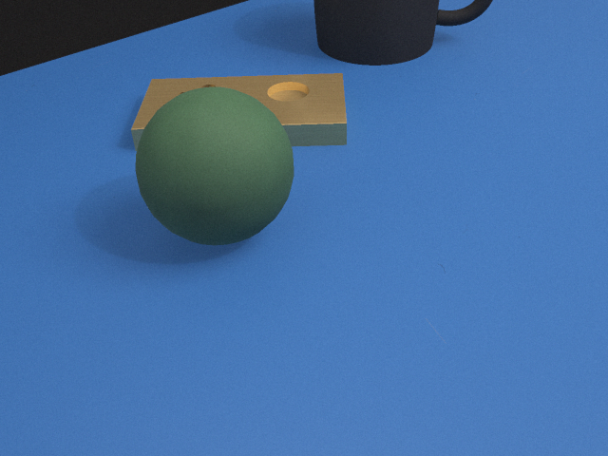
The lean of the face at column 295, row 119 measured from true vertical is 89 deg.
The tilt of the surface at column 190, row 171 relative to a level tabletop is 63 deg.
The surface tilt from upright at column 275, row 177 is 13 deg.
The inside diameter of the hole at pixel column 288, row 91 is 2.4 cm.
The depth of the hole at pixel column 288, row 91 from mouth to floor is 0.5 cm.
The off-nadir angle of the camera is 52 deg.
